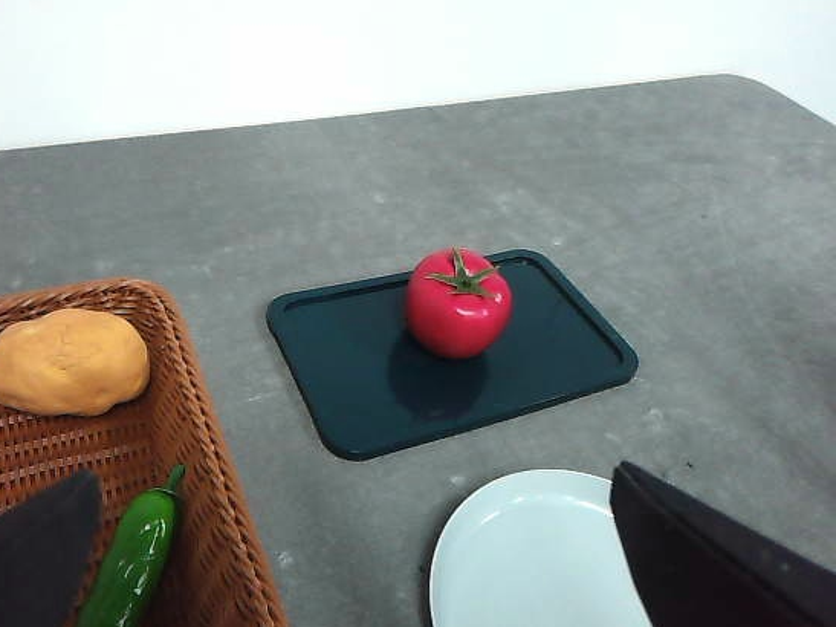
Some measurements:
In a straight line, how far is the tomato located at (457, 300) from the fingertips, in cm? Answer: 38.2 centimeters away.
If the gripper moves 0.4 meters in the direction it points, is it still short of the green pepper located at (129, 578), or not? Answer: no
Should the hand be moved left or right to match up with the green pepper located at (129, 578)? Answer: My answer: left.
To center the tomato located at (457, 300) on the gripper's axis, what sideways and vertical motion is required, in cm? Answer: The sideways and vertical offset from the gripper's axis to the tomato located at (457, 300) is 7.0 centimeters to the right and 9.0 centimeters down.
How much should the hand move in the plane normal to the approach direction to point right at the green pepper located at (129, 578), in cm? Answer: It's 11.4 centimeters to the left and 17.0 centimeters down.
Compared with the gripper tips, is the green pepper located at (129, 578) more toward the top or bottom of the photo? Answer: The green pepper located at (129, 578) is nearer the bottom of the photo than the gripper tips.
